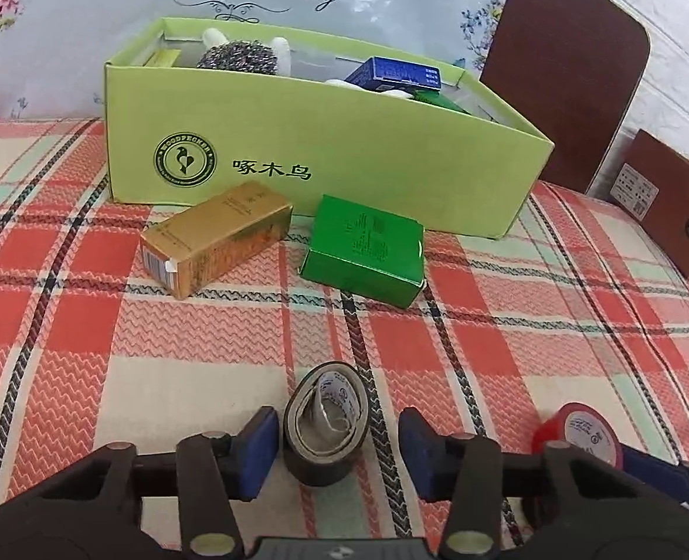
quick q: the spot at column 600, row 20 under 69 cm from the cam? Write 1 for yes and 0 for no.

1

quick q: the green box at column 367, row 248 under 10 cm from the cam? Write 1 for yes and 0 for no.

0

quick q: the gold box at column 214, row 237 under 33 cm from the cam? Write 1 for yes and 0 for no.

1

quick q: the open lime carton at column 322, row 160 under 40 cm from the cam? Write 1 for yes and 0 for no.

1

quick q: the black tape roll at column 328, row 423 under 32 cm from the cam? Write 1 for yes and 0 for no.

1

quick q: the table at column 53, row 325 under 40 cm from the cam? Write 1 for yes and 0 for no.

1

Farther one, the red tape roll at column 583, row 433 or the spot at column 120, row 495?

the red tape roll at column 583, row 433

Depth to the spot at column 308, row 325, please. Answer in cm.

20.3 cm

